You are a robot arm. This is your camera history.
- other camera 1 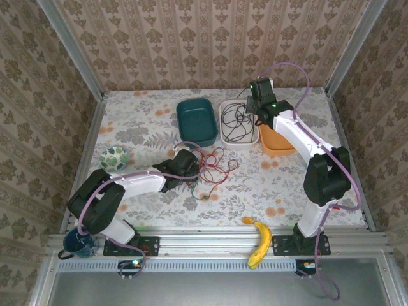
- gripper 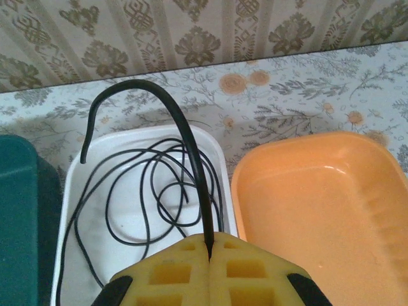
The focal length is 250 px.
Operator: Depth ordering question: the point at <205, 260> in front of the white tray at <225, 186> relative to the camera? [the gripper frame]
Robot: Yes
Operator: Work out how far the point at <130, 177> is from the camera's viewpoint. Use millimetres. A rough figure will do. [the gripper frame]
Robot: About 314 millimeters
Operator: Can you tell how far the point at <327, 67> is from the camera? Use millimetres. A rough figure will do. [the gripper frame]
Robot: About 370 millimeters
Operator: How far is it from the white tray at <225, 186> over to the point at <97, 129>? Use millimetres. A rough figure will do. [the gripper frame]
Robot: About 217 millimeters
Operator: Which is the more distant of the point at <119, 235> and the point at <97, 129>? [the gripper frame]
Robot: The point at <97, 129>
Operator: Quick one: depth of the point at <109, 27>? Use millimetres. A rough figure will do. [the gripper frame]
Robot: About 327 millimeters
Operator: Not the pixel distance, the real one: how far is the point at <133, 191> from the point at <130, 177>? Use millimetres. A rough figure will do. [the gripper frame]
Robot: About 20 millimeters
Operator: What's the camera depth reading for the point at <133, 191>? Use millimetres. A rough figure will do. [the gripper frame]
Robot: About 306 millimeters
